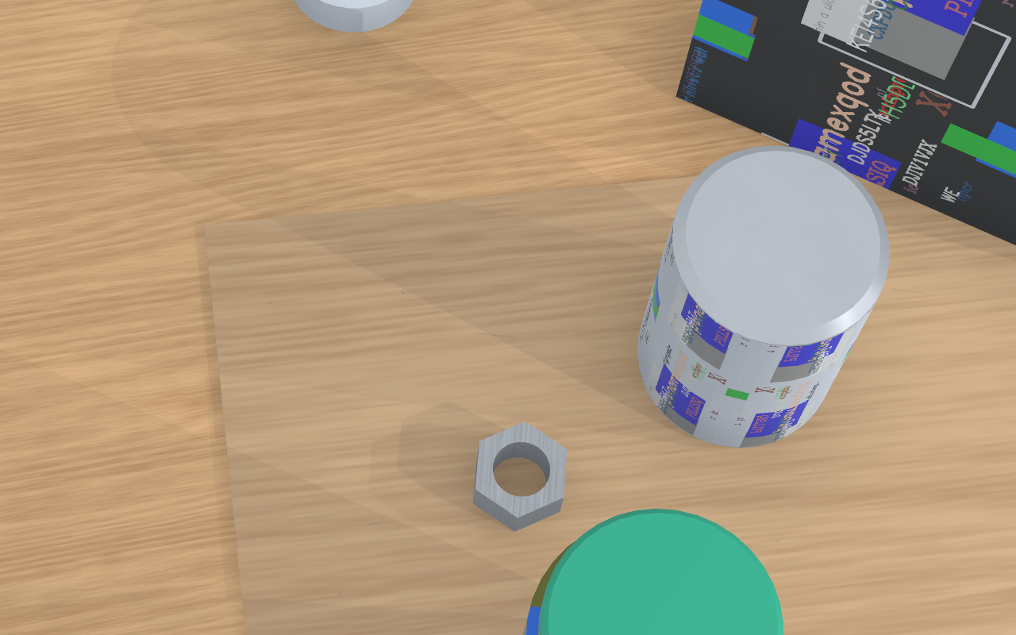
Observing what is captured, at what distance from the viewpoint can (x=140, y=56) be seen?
92.5 cm

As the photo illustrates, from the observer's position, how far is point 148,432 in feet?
2.840

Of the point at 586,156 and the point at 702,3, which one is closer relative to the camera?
the point at 702,3

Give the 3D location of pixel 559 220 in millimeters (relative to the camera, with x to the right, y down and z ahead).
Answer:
(20, -38, 907)

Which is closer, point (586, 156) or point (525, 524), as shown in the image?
point (525, 524)

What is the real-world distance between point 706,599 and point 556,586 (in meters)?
0.045

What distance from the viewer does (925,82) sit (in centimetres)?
84.3

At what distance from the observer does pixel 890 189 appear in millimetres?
920

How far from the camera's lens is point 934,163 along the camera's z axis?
2.914ft

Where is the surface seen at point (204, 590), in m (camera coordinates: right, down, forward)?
(-0.109, 0.098, 0.844)

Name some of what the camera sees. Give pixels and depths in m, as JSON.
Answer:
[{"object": "can", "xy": [760, 294], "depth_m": 0.779}]

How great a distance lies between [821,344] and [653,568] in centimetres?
12.0

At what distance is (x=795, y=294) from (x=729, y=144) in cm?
15.9

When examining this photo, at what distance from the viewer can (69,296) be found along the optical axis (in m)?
0.884

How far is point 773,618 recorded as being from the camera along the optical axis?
2.296ft

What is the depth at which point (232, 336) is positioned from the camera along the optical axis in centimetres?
88.0

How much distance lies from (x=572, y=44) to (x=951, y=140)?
161 mm
